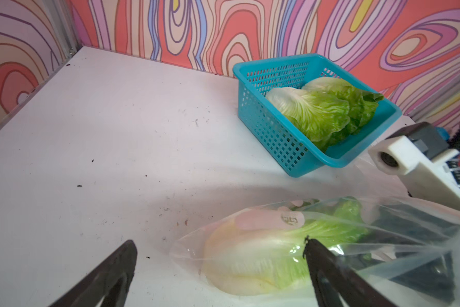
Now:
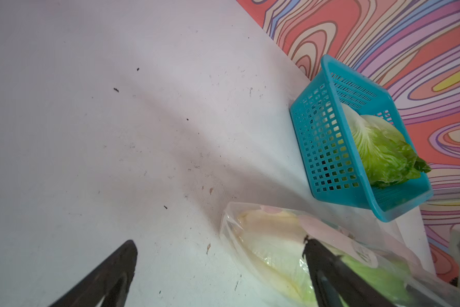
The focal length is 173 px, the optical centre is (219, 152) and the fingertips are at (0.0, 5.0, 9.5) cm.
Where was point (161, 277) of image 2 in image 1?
out of view
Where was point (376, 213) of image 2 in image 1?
[330, 164]
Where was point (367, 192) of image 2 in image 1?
[313, 151]
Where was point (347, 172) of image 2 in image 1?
[296, 142]
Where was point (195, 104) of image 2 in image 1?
[149, 160]
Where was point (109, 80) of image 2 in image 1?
[71, 181]
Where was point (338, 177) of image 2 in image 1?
[293, 150]
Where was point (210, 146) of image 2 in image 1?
[173, 186]
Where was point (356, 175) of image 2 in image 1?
[300, 142]
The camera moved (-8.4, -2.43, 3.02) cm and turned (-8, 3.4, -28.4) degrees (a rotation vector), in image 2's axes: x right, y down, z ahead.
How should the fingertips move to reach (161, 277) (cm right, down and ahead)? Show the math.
In image 1: out of view, so can't triangulate
Depth: about 17.3 cm
Right of the camera: about -5.9 cm
Down from the camera: about 11.8 cm
Offset = (right, down, depth) - fingertips = (-5.9, 11.8, 17.3) - (0.0, 5.0, 9.5) = (-5.9, 6.8, 7.8) cm
If I closed now, would that point be between the fingertips? no
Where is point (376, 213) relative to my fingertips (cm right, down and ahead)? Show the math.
In image 1: (330, 164)
Lens distortion: small
With the camera's turn undone = (330, 164) rotated by (8, -3.4, 28.4) degrees = (302, 187)
Disparity in x = 302 - 376 = -74 px
Pixels from centre = 302 - 219 = 83 px
Depth = (focal length * move right - pixels from centre * move ahead) / disparity = (173 * (-8.4) - 83 * 3.02) / (-74) = (-1453.2 - 250.66) / (-74) = -1703.86 / (-74) = 23.0 cm
Right of the camera: about 20.8 cm
Down from the camera: about 7.6 cm
Offset = (right, down, depth) - fingertips = (20.8, 7.6, 23.0) - (0.0, 5.0, 9.5) = (20.8, 2.6, 13.5) cm
If I closed now, would that point be between the fingertips? no
